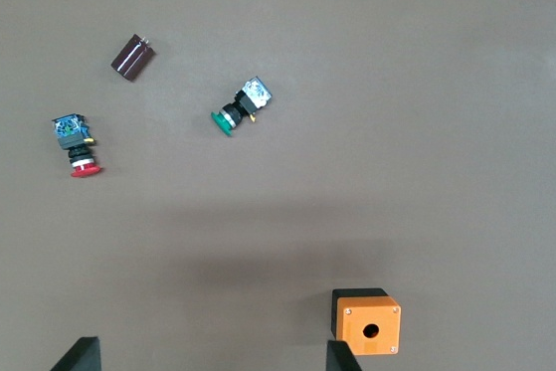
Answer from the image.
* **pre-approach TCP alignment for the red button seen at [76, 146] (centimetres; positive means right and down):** (-20.4, -9.9)
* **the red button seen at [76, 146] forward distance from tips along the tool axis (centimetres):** 35.5
